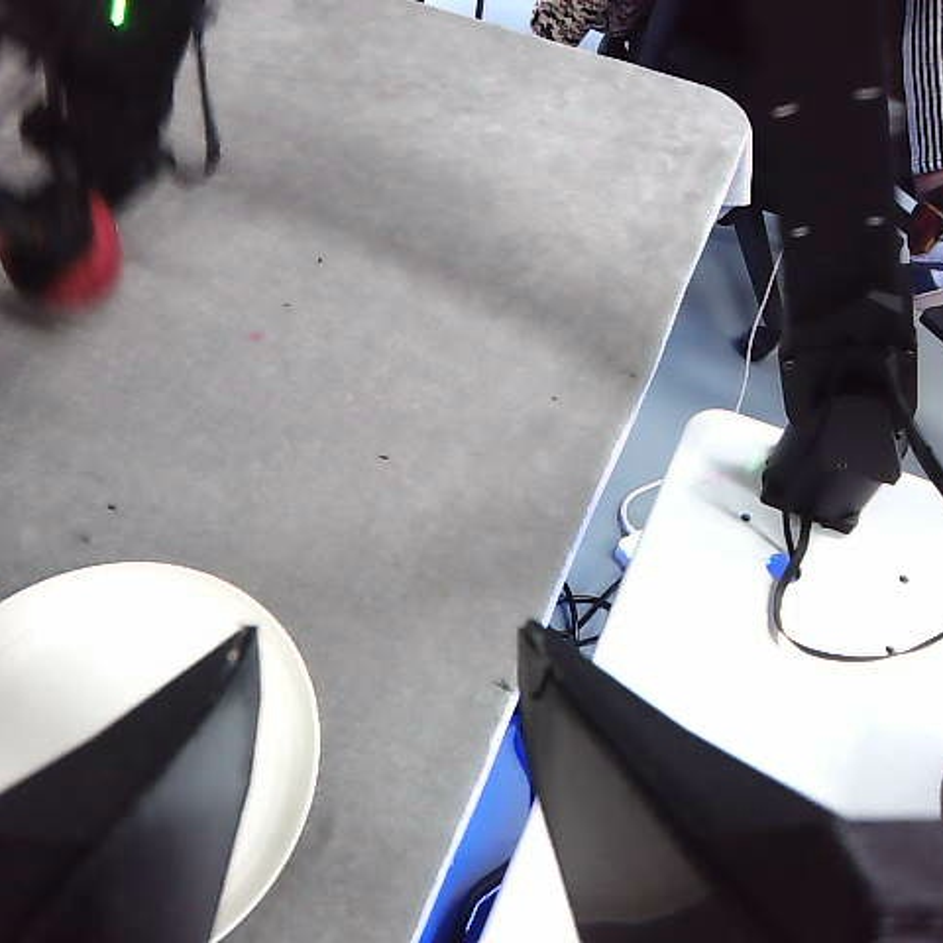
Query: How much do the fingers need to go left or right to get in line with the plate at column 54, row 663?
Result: Measured sideways from the fingers, the position of the plate at column 54, row 663 is 17.4cm left.
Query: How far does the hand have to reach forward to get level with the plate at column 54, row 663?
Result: The gripper's remaining advance to be level with the plate at column 54, row 663 is 28.4cm.
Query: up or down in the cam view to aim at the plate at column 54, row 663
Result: Pointing the TCP at the plate at column 54, row 663 means moving it in the image down.
